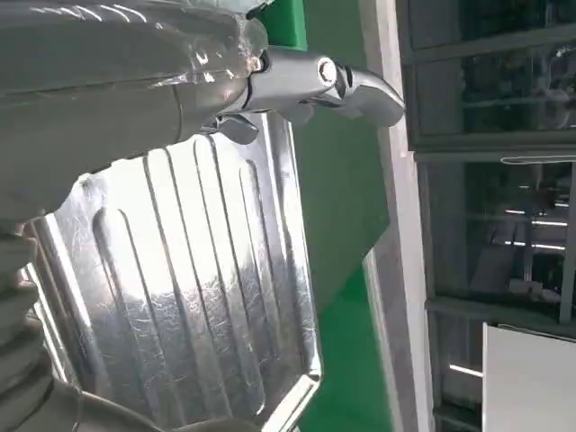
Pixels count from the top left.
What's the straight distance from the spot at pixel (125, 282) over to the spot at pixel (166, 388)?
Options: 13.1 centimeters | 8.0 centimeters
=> 8.0 centimeters
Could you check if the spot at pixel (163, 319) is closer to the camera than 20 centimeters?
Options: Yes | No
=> No
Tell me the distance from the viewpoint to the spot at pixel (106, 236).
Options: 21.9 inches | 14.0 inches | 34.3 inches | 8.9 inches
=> 8.9 inches
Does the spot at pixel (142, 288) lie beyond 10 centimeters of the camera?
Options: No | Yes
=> Yes
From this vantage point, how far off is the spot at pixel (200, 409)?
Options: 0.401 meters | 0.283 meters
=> 0.283 meters
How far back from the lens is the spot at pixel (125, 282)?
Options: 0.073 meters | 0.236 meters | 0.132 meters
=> 0.236 meters
